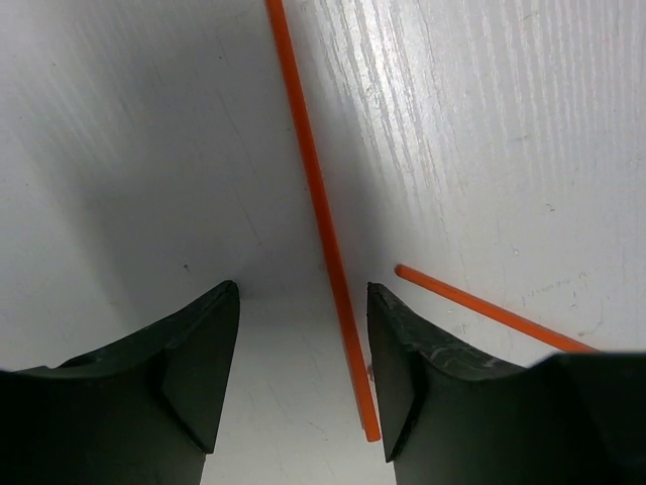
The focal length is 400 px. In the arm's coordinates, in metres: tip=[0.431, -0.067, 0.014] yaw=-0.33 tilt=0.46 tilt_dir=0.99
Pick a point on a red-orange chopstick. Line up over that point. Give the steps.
Red-orange chopstick: pixel (339, 295)
Going straight down, the gripper lands at: (300, 286)
Offset right in the image ≈ 0.016 m
Offset up in the image ≈ -0.005 m
Image right, in the arm's axes = (cos(yaw), sin(yaw)) = (cos(-0.33), sin(-0.33)) = (0.946, -0.324)
Image up, in the arm's axes = (-sin(yaw), cos(yaw)) = (0.324, 0.946)
Move = offset right · image right + offset up · image up = 0.016 · (0.946, -0.324) + (-0.005) · (0.324, 0.946) = (0.014, -0.010) m
New position = tip + move = (0.431, -0.067) + (0.014, -0.010) = (0.445, -0.077) m
Length of the move = √(0.014² + (-0.010)²) = 0.017 m
Already lined up (within 0.02 m)? 0.017 < 0.02, so yes
